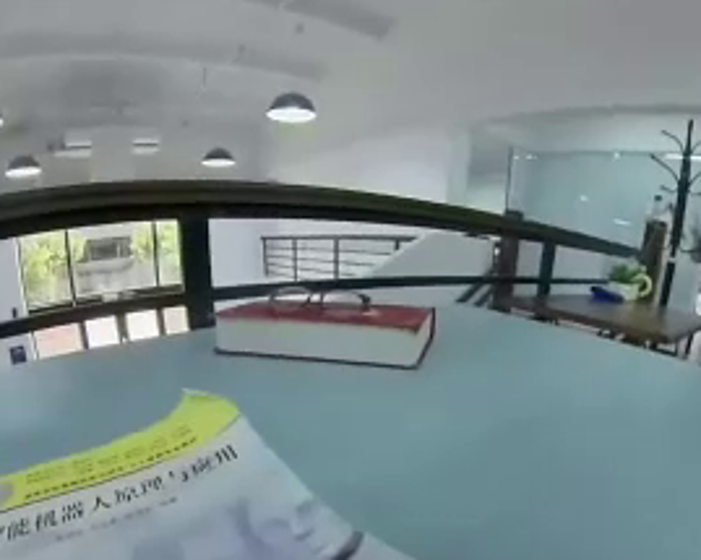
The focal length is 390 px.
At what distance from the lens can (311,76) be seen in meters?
5.897

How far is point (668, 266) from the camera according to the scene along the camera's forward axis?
1.817m

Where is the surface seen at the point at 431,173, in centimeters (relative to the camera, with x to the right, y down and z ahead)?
(92.7, -131.3, 487.7)

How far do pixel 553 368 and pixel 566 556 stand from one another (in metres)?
0.352

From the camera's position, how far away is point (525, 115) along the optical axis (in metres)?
3.811

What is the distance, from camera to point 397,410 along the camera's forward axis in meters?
0.334

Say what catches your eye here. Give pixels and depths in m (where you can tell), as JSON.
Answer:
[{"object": "black railing", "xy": [196, 272], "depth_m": 0.870}, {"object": "book", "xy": [131, 535]}]

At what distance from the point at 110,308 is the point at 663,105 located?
3.740m

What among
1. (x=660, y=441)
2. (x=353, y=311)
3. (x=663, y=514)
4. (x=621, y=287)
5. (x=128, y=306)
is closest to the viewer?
(x=663, y=514)

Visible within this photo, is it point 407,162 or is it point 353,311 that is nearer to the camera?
point 353,311

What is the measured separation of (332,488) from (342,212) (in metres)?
0.862

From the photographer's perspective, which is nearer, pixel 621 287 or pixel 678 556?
pixel 678 556

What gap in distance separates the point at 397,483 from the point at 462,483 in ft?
0.139

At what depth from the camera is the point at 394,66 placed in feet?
16.393

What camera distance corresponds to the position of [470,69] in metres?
4.219

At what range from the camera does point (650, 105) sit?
8.919 feet

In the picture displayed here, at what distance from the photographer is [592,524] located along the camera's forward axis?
0.161 metres

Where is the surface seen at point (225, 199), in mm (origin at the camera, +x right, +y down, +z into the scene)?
(-255, -171, 858)
